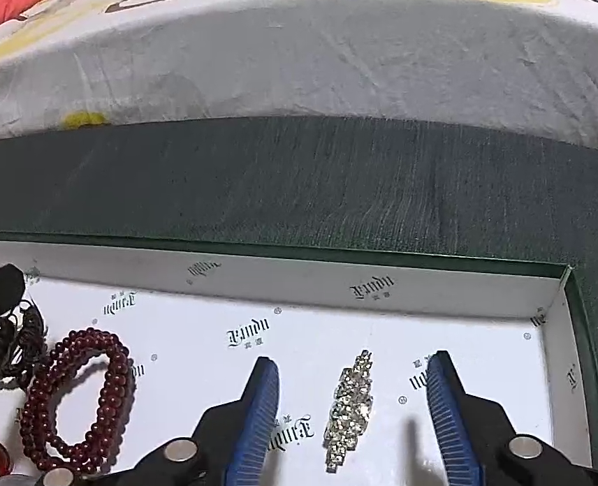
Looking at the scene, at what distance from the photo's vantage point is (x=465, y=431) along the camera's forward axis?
8.1 cm

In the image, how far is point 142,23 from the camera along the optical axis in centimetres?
35.4

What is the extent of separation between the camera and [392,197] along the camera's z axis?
24.7cm

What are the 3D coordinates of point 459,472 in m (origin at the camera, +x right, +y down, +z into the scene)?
(0.033, 0.049, 0.078)

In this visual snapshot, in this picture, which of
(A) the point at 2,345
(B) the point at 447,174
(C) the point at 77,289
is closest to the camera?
(A) the point at 2,345

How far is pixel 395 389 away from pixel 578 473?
0.303 feet

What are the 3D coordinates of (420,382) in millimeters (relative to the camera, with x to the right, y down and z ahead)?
(45, 53, 151)

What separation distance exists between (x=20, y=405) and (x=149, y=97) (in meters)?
0.30

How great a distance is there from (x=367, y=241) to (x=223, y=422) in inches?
5.89

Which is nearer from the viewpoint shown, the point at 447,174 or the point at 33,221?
the point at 447,174

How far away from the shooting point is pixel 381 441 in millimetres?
138

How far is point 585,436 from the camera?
0.10 m

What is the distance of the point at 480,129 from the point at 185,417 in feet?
0.88

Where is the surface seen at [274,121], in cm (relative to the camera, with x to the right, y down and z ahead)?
(-2.0, -9.5, 32.8)

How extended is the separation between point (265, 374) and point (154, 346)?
8.7cm

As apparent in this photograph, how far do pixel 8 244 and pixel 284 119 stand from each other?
0.723 ft

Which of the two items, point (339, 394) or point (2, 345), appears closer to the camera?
point (339, 394)

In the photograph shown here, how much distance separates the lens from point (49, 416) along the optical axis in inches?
6.08

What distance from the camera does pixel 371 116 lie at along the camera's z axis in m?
0.32

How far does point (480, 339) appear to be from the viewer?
0.518 ft

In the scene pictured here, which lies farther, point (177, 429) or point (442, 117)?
point (442, 117)

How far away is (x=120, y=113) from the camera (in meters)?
0.40

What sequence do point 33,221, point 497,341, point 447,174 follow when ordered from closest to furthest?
point 497,341 → point 447,174 → point 33,221
